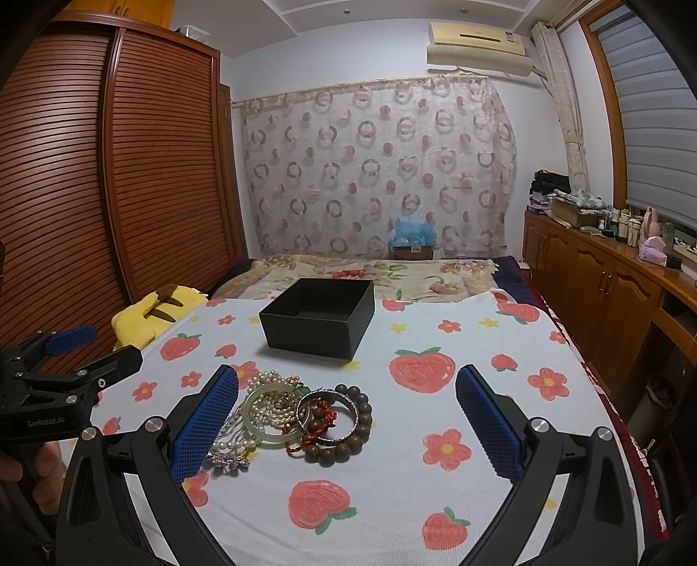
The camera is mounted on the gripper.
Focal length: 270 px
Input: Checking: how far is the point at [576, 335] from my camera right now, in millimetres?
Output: 1132 millimetres.
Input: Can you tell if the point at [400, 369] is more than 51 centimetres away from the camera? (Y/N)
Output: N.
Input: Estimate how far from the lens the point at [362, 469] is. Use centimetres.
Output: 19.2 centimetres.
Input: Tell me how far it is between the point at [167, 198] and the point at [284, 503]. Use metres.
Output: 1.183 metres.
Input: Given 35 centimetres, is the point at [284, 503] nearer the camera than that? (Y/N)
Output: Y.
